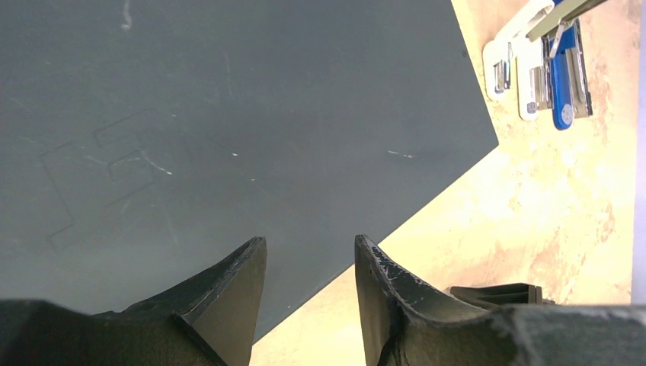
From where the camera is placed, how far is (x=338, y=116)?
0.812 ft

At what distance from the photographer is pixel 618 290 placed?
57.3cm

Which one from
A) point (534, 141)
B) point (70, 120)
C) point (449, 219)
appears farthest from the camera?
point (534, 141)

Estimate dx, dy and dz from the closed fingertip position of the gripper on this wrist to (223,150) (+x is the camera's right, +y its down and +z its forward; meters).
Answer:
(-0.059, -0.048, 0.062)

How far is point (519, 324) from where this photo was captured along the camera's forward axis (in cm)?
3.2

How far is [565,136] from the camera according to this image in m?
0.473

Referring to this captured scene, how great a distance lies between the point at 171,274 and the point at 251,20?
16.9 cm

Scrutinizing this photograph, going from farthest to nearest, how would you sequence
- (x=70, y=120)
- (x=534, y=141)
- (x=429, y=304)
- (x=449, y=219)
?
1. (x=534, y=141)
2. (x=449, y=219)
3. (x=70, y=120)
4. (x=429, y=304)

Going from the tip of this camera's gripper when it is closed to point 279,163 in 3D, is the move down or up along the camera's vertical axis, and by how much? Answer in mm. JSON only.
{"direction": "up", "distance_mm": 41}

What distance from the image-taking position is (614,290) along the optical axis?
1.860 ft

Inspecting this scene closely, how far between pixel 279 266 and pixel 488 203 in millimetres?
288

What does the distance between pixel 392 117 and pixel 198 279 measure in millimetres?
216

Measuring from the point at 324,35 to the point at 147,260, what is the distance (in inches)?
7.56

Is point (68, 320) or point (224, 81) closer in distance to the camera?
point (68, 320)

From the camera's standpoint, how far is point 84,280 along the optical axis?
17.9 cm

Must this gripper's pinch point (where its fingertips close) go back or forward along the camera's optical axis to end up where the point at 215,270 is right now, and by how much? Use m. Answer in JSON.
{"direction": "back", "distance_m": 0.049}

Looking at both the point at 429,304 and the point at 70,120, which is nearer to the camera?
the point at 429,304

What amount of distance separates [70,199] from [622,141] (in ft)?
2.459

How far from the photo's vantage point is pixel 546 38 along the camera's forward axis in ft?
1.257

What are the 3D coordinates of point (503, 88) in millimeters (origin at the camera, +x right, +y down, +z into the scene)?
(210, -117, 387)

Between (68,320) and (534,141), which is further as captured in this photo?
(534,141)

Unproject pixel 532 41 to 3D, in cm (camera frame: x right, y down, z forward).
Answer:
(24.8, -17.5, 39.2)

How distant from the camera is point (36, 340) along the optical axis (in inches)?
1.35

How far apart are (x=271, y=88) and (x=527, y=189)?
14.92 inches

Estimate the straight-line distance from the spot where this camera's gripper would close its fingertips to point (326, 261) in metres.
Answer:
0.105

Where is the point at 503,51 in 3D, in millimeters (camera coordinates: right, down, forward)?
(200, -153, 370)

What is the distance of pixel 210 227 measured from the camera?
8.21 inches
